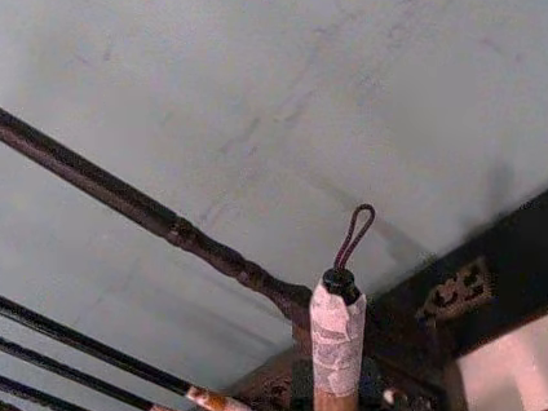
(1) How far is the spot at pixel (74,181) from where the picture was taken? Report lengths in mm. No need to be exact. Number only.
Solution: 222
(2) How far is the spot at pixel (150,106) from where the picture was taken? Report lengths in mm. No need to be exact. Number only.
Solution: 341
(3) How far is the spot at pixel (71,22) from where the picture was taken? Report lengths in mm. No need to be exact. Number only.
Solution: 307
